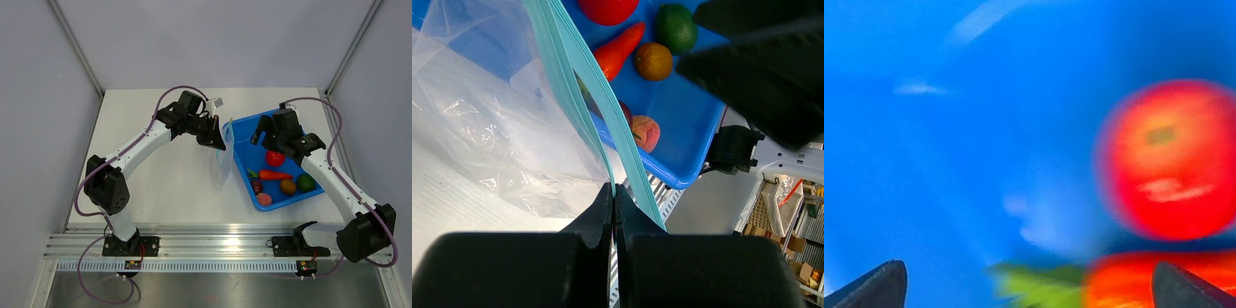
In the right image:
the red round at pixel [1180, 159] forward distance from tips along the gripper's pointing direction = 0.073m
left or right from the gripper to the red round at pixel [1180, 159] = right
